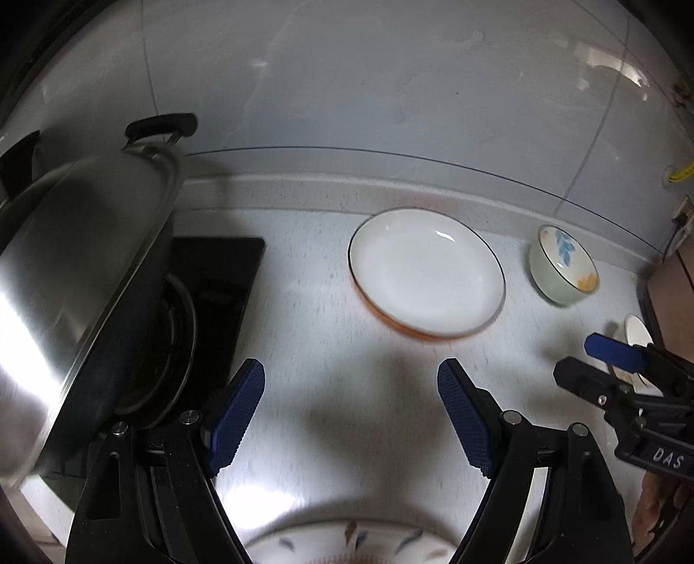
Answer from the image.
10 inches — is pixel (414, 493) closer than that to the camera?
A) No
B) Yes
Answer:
B) Yes
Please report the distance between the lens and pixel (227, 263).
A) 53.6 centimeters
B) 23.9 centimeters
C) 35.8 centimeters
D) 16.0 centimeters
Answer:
B) 23.9 centimeters
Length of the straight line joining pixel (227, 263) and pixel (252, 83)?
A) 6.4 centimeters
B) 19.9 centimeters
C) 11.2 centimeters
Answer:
B) 19.9 centimeters
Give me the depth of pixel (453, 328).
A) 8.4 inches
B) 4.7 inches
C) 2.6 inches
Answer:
A) 8.4 inches
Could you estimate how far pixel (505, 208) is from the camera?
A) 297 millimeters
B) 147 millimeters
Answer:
A) 297 millimeters
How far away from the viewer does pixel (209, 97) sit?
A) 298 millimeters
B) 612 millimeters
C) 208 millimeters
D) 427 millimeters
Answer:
C) 208 millimeters
